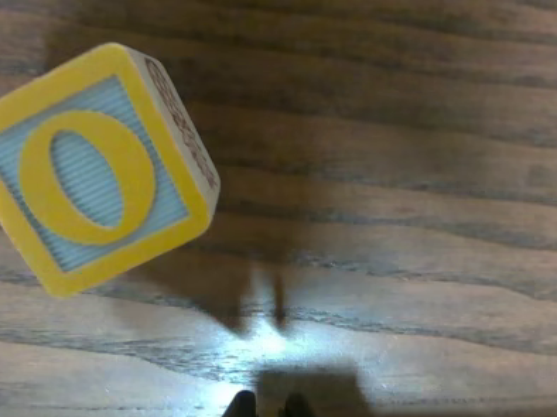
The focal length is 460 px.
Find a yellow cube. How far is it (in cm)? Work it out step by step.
Position in the image: (82, 156)
Opposite edges: (41, 78), (139, 264)
Size in pixels = sqrt((139 - 41)^2 + (264 - 78)^2) = 210 px
Actual size ≈ 3.0 cm
Distance = focal length * actual size / size in pixels = 460 * 3.0 / 210 = 6.6 cm
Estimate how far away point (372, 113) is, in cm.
9.5
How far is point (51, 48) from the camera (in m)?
0.088
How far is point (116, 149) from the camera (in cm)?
6.6
